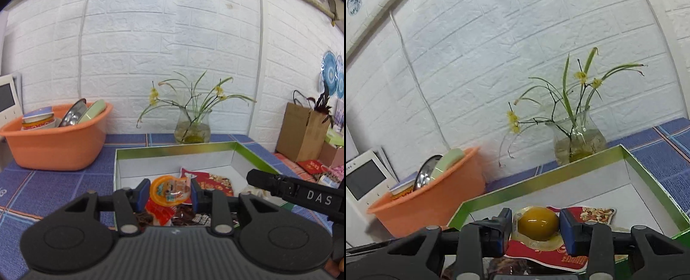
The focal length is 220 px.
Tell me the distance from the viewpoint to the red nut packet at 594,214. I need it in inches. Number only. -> 10.7
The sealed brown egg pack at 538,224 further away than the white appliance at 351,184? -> Nope.
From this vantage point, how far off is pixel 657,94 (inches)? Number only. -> 18.4
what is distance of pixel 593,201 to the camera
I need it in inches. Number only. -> 12.7
